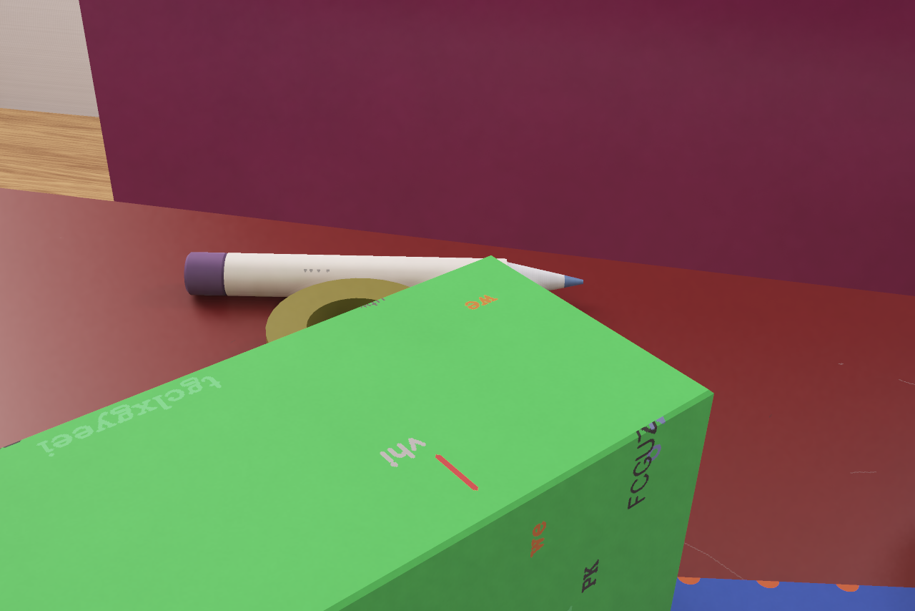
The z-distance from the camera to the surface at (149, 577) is 15.6 centimetres.
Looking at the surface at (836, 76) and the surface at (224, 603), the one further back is the surface at (836, 76).
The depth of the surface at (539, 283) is 37.7 centimetres.
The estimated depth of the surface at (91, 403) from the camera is 32.6 centimetres.
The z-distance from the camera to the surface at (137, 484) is 17.3 centimetres.
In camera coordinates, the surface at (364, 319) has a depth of 21.7 centimetres.
